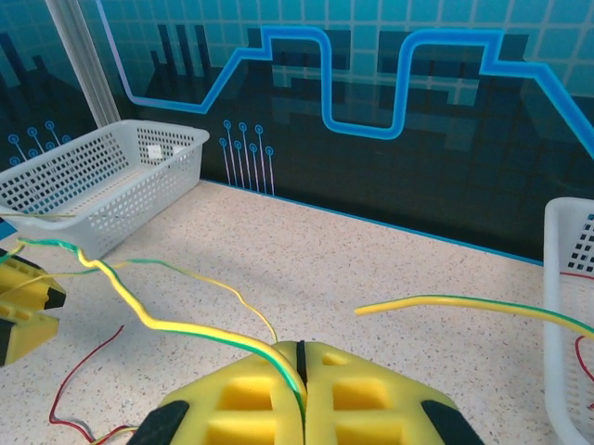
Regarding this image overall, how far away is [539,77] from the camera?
41.9cm

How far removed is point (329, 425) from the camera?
0.06m

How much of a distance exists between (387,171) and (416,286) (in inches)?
7.54

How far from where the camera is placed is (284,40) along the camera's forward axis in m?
0.55

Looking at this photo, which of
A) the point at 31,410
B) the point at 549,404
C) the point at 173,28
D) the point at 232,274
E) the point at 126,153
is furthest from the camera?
the point at 126,153

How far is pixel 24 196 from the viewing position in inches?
25.54

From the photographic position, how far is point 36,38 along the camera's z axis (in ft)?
2.26

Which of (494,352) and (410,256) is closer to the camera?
(494,352)

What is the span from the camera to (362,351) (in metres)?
0.42

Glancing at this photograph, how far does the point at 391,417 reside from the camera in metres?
0.06

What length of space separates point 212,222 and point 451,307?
412 mm

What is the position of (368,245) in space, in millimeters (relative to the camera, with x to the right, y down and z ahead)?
(111, 30, 574)

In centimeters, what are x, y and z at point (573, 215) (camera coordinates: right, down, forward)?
(34.8, -1.4, 45.6)

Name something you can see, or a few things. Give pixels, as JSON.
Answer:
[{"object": "yellow-green cable", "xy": [158, 324]}]

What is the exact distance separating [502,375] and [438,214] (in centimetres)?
26.3

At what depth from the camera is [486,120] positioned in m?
0.47

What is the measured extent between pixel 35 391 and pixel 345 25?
0.59 metres

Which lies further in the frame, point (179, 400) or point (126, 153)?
point (126, 153)
